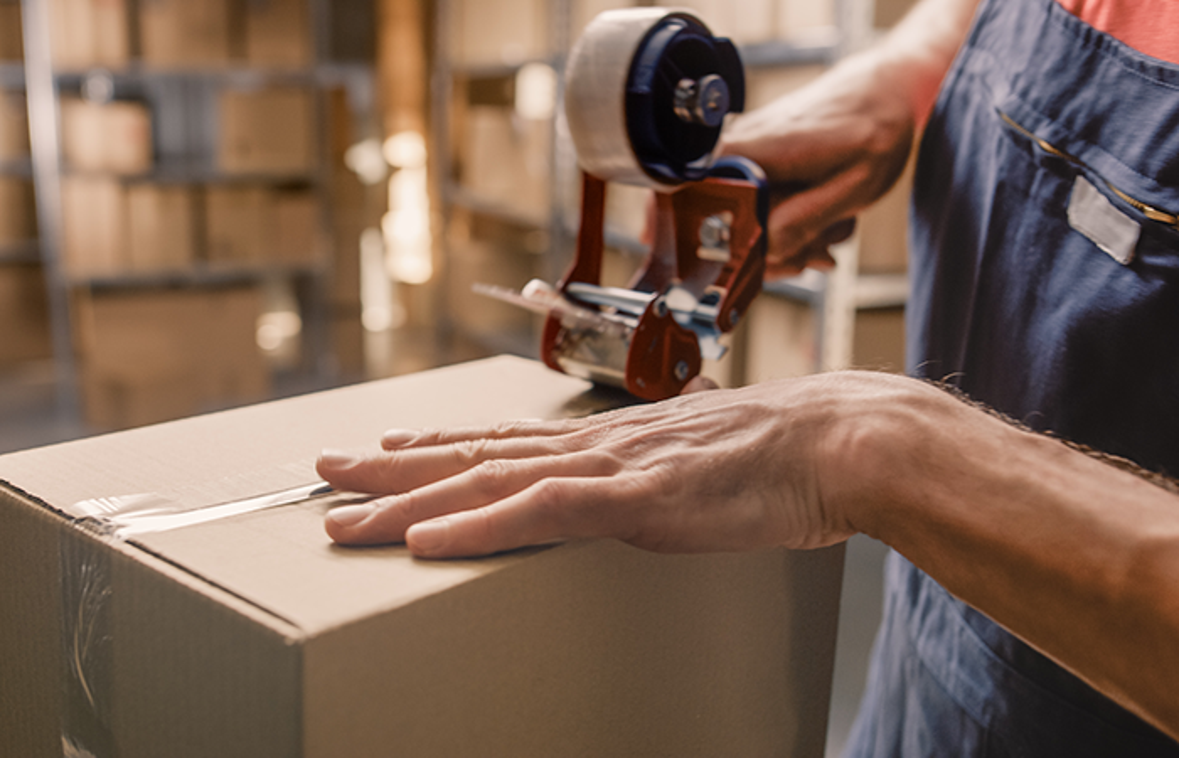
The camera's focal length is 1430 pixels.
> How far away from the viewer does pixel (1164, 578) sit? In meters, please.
0.485 m
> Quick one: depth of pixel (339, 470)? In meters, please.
0.576 m
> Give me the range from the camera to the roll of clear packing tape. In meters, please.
0.657 m
